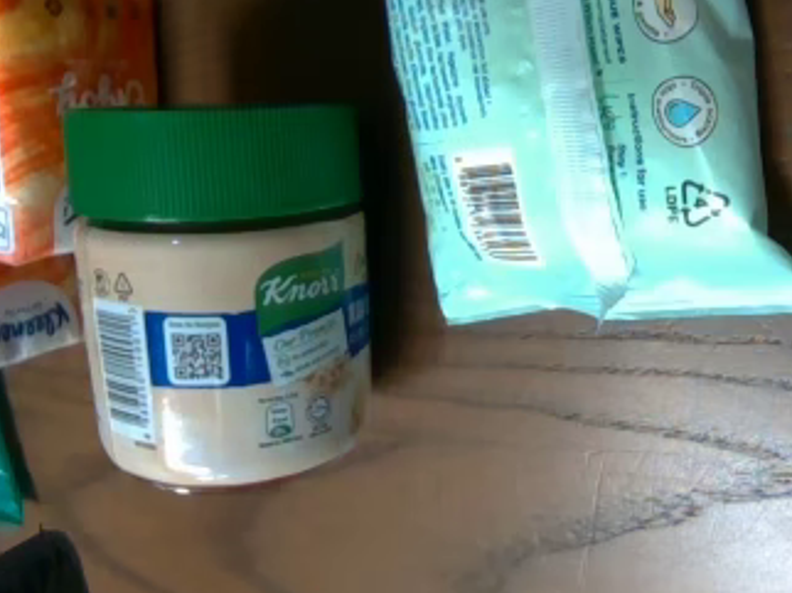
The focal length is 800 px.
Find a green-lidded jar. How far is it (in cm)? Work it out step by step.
Pixel: (217, 190)
Endpoints: (207, 108), (239, 483)
Size in pixels = sqrt((239 - 207)^2 + (483 - 108)^2) = 376 px
Actual size: about 8.0 cm
Distance = focal length * actual size / size in pixels = 800 * 8.0 / 376 = 17.0 cm
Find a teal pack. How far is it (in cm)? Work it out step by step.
Pixel: (571, 38)
Endpoints: (408, 120), (754, 55)
Size in pixels = sqrt((754 - 408)^2 + (120 - 55)^2) = 352 px
Actual size: about 7.2 cm
Distance = focal length * actual size / size in pixels = 800 * 7.2 / 352 = 16.4 cm
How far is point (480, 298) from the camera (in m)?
0.194
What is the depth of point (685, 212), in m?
0.152
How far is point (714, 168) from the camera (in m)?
0.147
